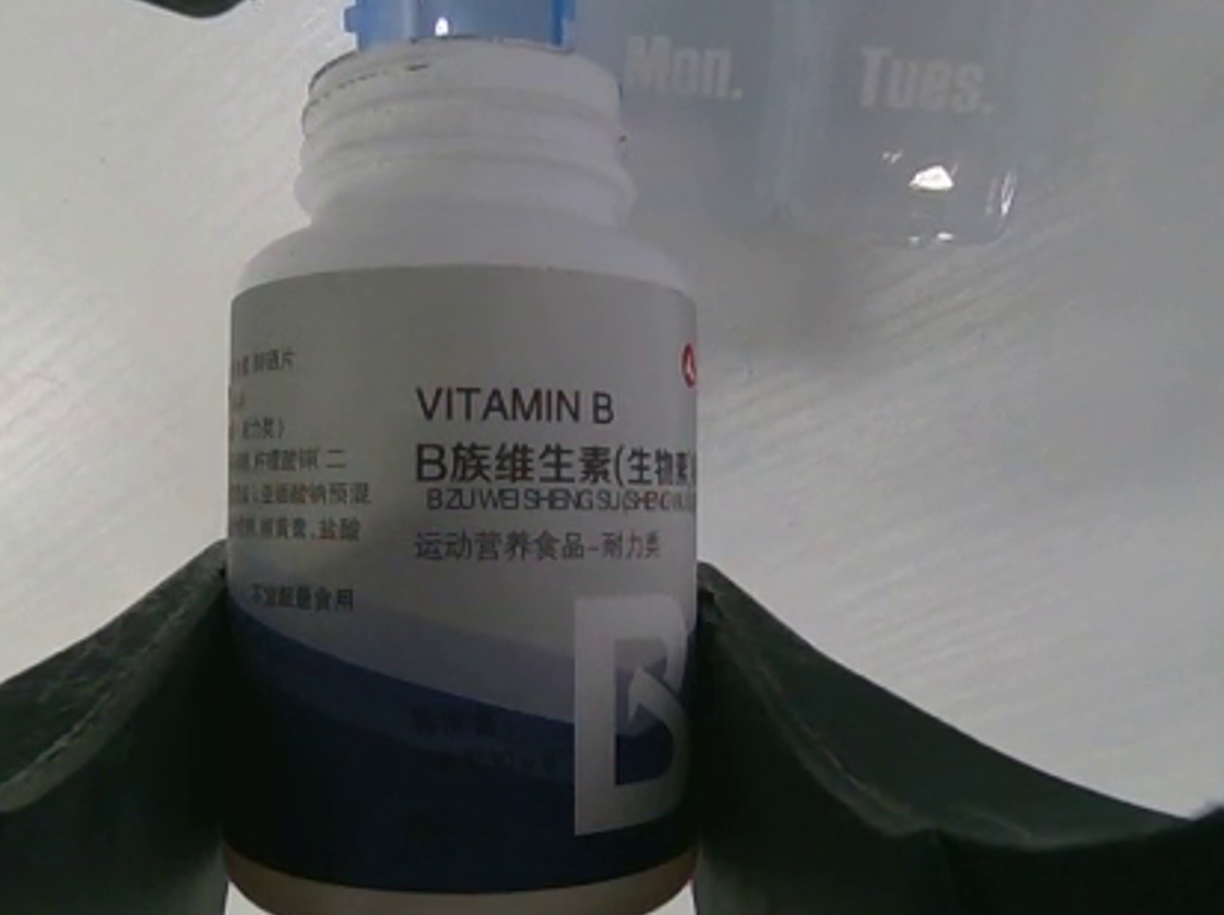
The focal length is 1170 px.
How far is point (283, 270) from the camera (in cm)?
11.1
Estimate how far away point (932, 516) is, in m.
0.189
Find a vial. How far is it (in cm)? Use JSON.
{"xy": [463, 362], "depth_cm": 10.3}
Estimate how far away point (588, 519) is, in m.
0.105
